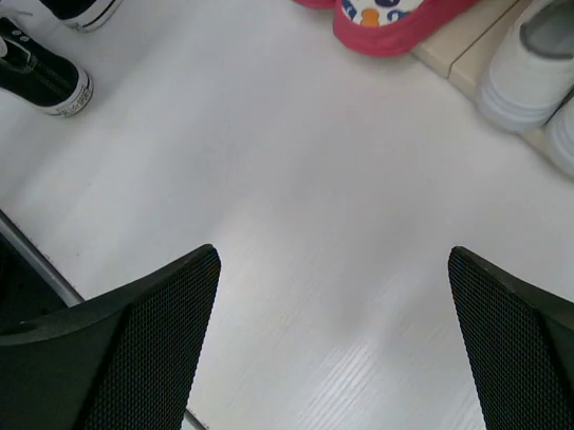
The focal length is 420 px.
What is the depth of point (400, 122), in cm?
40.4
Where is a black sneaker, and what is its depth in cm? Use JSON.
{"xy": [37, 75], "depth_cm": 41.0}
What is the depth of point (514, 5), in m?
0.388
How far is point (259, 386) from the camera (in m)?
0.362
